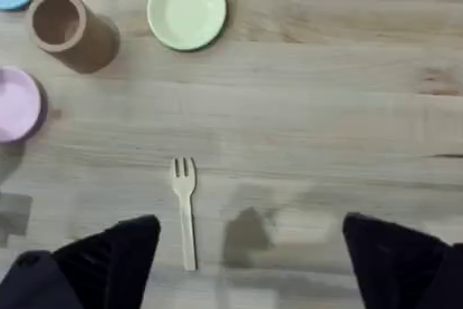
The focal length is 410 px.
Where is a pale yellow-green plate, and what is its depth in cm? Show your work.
Position in the image: (187, 21)
Opposite edges: (150, 25), (222, 25)
Span in pixels = 222 - 150 = 72 px
Physical span ≈ 7.3 cm
Depth = focal length · physical span / span in pixels = 410 · 7.3 / 72 = 41.6 cm
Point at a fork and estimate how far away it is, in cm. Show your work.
Position in the image: (182, 163)
Opposite edges: (183, 157), (183, 258)
Span in pixels = 258 - 157 = 101 px
Physical span ≈ 10.0 cm
Depth = focal length · physical span / span in pixels = 410 · 10.0 / 101 = 40.6 cm
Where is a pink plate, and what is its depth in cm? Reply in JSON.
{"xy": [6, 99], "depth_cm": 42.2}
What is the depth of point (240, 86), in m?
0.408
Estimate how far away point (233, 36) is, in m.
0.411
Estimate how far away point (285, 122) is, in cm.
40.3
